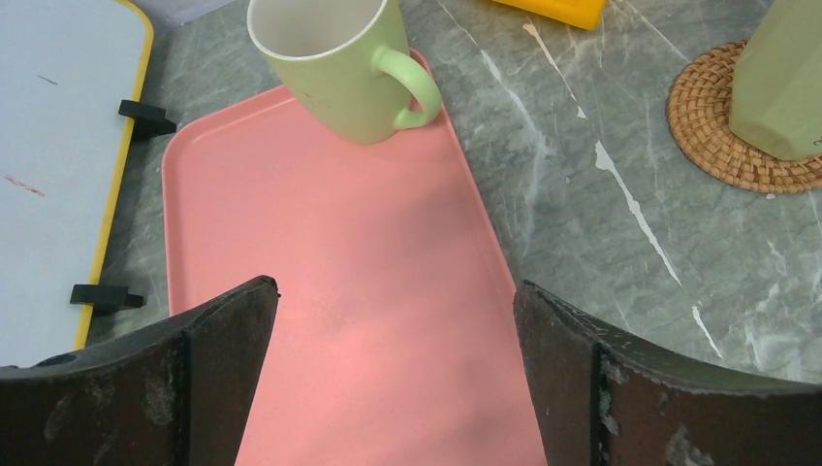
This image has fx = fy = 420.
Input: Pushed sideways the long way to the frame's border, which border does the woven coaster at (738, 164) hit, right or left?
Output: left
Input: Measuring the gap starting at the gripper and ending at the pale green cup, which direction would the ruler point, from the camera's view, right or left?
Output: left
Input: If the next step is backing off from the pale green cup, which way, right or left in the camera image, should the gripper head?
Output: right
